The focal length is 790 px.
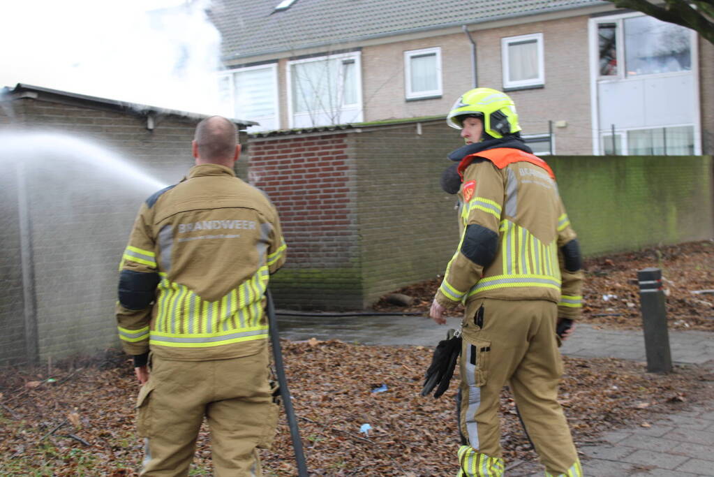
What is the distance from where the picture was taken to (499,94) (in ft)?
12.8

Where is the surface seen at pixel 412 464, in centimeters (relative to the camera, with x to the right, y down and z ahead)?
(32, 131, 460)

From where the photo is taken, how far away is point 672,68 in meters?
21.0

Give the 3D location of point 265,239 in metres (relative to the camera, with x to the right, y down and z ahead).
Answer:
(-0.39, 0.01, 3.38)

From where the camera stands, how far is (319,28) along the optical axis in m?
23.8

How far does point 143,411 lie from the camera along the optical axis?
10.6 feet

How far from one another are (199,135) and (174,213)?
390 millimetres

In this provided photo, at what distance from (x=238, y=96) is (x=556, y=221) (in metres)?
23.4

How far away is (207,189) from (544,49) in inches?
810

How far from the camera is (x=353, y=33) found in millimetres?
24078

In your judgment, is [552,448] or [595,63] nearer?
[552,448]

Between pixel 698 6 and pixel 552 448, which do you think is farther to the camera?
pixel 698 6

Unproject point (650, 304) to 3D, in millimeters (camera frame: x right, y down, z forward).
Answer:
(2504, 566, 6773)

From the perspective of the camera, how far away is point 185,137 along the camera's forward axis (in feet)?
26.3

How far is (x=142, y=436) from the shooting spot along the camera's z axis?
10.6 feet

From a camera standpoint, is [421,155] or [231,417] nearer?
[231,417]

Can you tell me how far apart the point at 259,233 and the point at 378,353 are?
14.4ft

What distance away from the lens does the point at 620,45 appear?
70.2 ft

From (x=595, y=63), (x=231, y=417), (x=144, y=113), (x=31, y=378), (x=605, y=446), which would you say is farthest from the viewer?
(x=595, y=63)

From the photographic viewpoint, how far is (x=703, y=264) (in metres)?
14.2

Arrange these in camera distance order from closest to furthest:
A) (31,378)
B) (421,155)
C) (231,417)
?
(231,417), (31,378), (421,155)

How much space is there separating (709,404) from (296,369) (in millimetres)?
3275

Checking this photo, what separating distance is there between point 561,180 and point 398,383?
30.9ft
